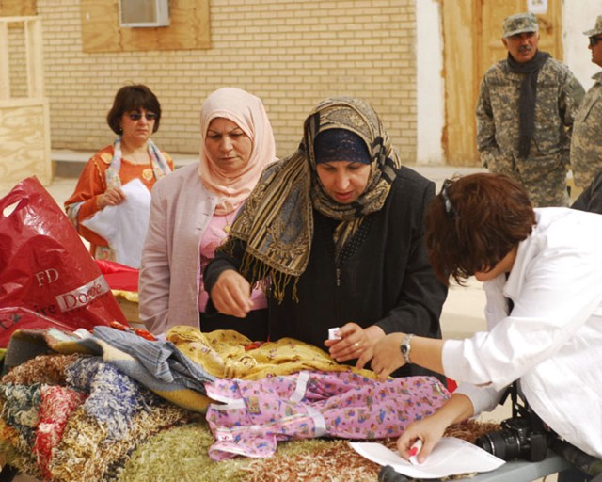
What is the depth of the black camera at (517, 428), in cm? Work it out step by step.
Edges: (516, 382), (477, 445)
True size ≈ 17.8 cm
Apparent size = √((516 − 477)² + (445 − 382)²) = 74 px
Focal length ≈ 1060 px
Depth = focal length × true size ÷ apparent size = 1060 × 17.8 ÷ 74 = 255.0 cm
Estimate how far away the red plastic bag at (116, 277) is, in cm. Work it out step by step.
Edges: (98, 266), (138, 270)
True size ≈ 19.7 cm
Apparent size = √((138 − 98)² + (270 − 266)²) = 40 px
Depth = focal length × true size ÷ apparent size = 1060 × 19.7 ÷ 40 = 522.0 cm
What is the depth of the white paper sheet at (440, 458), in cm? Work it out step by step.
Edges: (349, 442), (504, 464)
True size ≈ 37.3 cm
Apparent size = √((504 − 349)² + (464 − 442)²) = 157 px
Depth = focal length × true size ÷ apparent size = 1060 × 37.3 ÷ 157 = 251.8 cm
